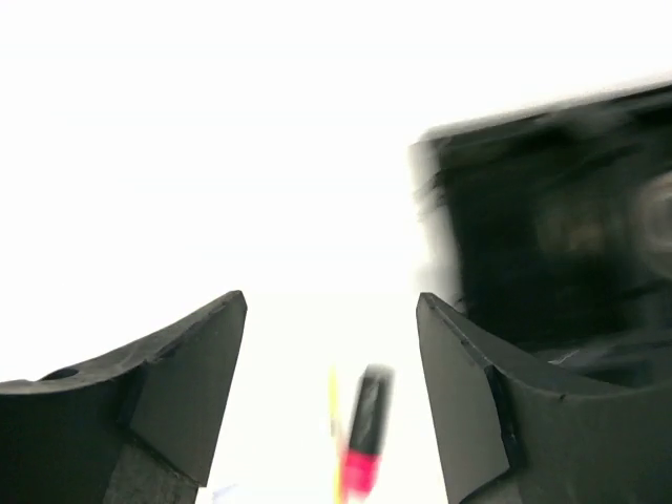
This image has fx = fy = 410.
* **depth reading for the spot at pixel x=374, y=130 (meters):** 0.37
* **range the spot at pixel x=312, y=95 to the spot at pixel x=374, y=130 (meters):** 0.07
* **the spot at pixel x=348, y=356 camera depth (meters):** 0.36
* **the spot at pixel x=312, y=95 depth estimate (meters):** 0.38
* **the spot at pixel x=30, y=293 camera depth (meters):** 0.41
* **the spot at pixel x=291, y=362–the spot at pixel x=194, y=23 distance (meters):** 0.34
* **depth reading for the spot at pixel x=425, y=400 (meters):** 0.35
